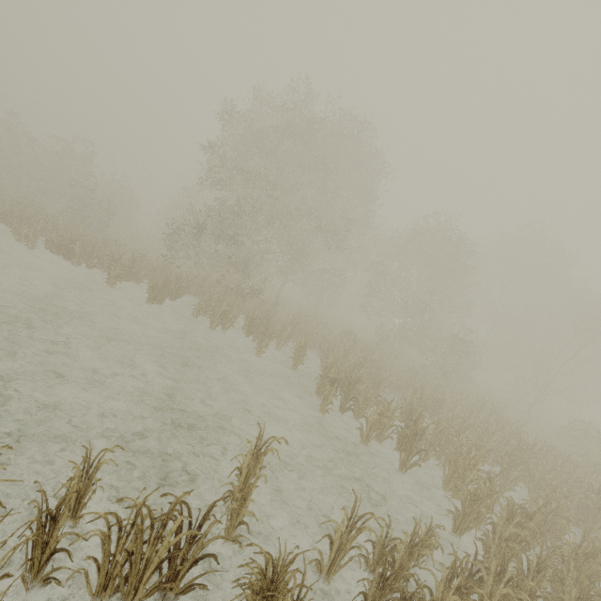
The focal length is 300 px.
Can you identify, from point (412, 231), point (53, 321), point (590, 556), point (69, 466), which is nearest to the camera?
point (69, 466)

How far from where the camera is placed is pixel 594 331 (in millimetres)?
20156

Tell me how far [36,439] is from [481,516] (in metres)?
11.0

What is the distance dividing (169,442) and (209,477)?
4.49ft

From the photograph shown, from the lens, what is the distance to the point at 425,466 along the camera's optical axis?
10680 millimetres

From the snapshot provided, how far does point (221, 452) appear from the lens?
7660 mm

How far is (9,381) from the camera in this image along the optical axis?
722 centimetres

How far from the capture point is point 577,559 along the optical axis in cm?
686

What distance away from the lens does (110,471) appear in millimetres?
6000

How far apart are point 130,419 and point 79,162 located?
111 feet

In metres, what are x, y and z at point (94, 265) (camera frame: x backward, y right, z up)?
(-16.56, -11.36, 1.94)

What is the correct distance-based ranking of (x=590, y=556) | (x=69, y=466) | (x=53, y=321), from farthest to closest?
(x=53, y=321) > (x=590, y=556) > (x=69, y=466)

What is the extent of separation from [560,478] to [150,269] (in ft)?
70.5

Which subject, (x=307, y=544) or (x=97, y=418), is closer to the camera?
(x=307, y=544)

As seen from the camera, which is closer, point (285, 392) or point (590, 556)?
point (590, 556)

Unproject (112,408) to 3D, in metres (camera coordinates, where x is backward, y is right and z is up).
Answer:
(-7.65, -4.79, -2.76)

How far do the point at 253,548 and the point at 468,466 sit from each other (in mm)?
6860

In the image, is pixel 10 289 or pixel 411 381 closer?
pixel 10 289

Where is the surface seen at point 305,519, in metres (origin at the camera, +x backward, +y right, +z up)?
(-6.66, 0.11, -4.86)

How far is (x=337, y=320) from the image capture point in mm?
30469

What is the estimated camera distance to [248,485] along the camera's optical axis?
19.2 feet
